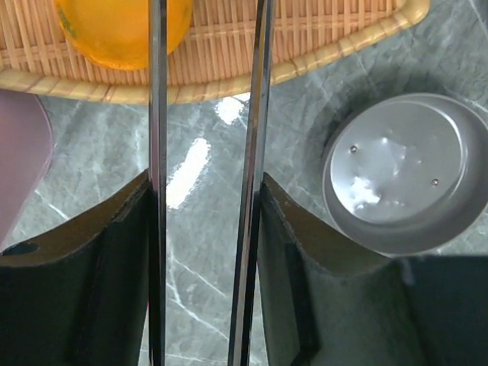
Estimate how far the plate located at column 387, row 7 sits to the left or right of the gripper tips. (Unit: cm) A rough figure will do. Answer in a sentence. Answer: The horizontal offset in the image from the tool tip to the plate located at column 387, row 7 is 9 cm to the right.
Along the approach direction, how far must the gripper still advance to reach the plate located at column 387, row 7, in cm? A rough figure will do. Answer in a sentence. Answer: Measured along the approach axis, the fingertips are short of the plate located at column 387, row 7 by 10 cm.
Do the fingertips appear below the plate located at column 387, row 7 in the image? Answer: Yes.
